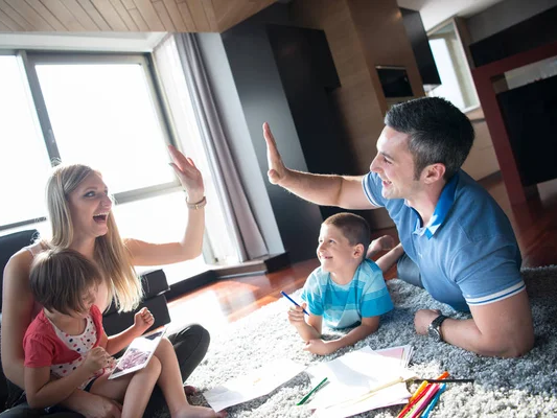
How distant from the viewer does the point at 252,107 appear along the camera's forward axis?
387 cm

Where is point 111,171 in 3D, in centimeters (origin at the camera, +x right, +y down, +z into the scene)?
(-150, -33, 408)

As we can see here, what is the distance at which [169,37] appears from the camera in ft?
13.2

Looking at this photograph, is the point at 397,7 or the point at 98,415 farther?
the point at 397,7

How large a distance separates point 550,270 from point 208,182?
3012 millimetres

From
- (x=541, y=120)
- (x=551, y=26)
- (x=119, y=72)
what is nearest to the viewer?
(x=541, y=120)

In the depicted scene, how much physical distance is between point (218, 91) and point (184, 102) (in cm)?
33

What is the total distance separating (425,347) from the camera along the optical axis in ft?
4.39

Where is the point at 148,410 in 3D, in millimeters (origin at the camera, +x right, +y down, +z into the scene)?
(-380, 590, 1338)

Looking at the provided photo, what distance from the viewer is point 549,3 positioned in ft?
23.1

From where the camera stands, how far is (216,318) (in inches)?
103

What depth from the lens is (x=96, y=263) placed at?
1.54 m

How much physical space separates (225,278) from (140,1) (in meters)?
2.33

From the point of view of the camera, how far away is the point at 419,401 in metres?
1.04

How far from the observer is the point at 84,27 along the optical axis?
9.59 ft

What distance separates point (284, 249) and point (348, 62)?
1.86 meters

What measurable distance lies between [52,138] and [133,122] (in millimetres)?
840

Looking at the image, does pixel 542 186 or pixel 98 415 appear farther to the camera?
pixel 542 186

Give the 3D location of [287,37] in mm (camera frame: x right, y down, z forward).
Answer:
(80, -1453, 3843)

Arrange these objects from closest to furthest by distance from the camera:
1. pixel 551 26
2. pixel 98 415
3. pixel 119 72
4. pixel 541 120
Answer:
pixel 98 415, pixel 541 120, pixel 119 72, pixel 551 26

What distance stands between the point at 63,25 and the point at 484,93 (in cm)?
299

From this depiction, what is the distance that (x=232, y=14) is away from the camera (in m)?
3.40

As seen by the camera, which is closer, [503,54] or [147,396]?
[147,396]
